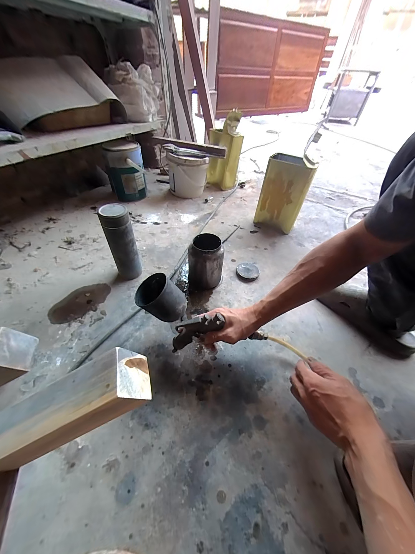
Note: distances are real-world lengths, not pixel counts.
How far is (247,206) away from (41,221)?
3.028 feet

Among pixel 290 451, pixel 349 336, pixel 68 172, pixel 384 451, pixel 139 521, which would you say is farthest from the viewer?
pixel 68 172

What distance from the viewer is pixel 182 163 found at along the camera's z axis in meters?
0.885

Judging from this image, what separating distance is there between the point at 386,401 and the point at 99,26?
1.569 m

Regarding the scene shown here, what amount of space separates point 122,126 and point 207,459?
3.606 ft

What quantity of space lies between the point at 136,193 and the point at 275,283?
30.02 inches

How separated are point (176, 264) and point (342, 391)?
523mm

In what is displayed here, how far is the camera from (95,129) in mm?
771

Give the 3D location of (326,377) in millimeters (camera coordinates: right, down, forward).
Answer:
(185, 156, 306)

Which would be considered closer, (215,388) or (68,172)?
(215,388)

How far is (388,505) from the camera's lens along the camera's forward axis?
171 millimetres

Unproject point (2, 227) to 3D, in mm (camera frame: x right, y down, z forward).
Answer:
(-805, -193, 776)

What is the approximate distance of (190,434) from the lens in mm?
360

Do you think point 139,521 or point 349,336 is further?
point 349,336

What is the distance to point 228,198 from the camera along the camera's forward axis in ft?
3.487

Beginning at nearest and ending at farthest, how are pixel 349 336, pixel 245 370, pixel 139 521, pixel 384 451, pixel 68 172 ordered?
pixel 384 451
pixel 139 521
pixel 245 370
pixel 349 336
pixel 68 172

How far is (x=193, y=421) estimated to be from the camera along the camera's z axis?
37.5cm

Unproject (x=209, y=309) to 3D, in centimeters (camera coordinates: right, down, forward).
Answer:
(0.4, 8.9, 54.9)

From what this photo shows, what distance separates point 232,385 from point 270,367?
101mm

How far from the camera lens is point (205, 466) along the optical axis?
0.332m

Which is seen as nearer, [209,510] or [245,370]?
[209,510]

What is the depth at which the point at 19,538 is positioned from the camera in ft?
0.897

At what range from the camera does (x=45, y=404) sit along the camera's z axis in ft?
0.543
